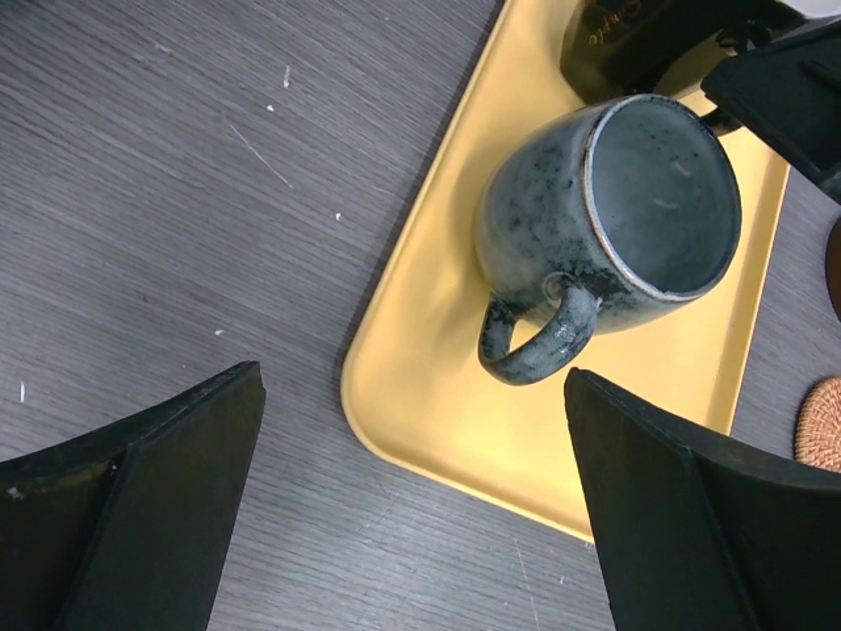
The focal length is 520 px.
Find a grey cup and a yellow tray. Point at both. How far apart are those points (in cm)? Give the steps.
Grey cup: at (568, 209), depth ≈ 18.0 cm
Yellow tray: at (422, 404), depth ≈ 23.8 cm
Gap in the image plane ≈ 9.3 cm
Depth gap = 23.8 - 18.0 = 5.8 cm
Total distance = √(gap in the image plane² + depth gap²) = √(9.3² + 5.8²) = 11.0 cm
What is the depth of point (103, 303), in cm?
19.5
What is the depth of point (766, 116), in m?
0.178
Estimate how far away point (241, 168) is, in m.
0.220
